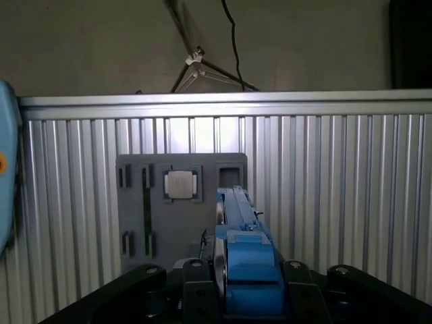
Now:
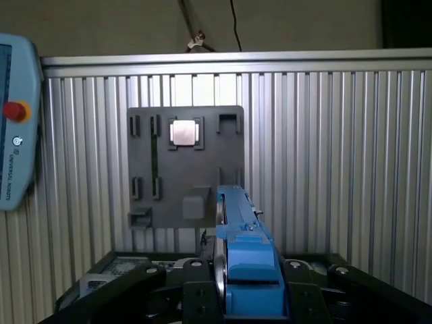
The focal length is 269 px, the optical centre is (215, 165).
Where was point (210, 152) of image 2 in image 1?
[210, 205]
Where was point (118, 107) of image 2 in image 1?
[106, 154]
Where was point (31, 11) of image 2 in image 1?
[22, 19]
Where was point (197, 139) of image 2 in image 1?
[195, 191]
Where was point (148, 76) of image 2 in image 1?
[140, 119]
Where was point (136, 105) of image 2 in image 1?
[127, 152]
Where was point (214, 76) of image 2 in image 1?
[214, 119]
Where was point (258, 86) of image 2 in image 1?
[264, 130]
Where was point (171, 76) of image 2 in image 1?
[165, 119]
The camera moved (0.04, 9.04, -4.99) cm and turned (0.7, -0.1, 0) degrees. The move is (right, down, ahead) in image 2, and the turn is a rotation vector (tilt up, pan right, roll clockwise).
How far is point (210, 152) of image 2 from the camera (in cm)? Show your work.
Same point in image 1: (210, 205)
Lens distortion: small
Corrected for the turn = (210, 205) rotated by (-0.7, 0.1, 0) degrees = (210, 208)
Shift in y = 208 - 152 = 56 px
Pixels from centre = 208 - 165 = 43 px
Depth = (focal length * move down - pixels from centre * move ahead) / shift = (269 * 9.04 - 43 * (-4.99)) / 56 = (2431.76 - (-214.57)) / 56 = 2646.33 / 56 = 47.3 cm
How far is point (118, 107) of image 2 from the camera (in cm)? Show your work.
Same point in image 1: (106, 154)
Lens distortion: small
Corrected for the turn = (106, 154) rotated by (-0.7, 0.1, 0) degrees = (107, 157)
Shift in y = 157 - 107 = 50 px
Pixels from centre = 157 - 165 = -8 px
Depth = (focal length * move down - pixels from centre * move ahead) / shift = (269 * 9.04 - (-8) * (-4.99)) / 50 = (2431.76 - 39.92) / 50 = 2391.84 / 50 = 47.8 cm
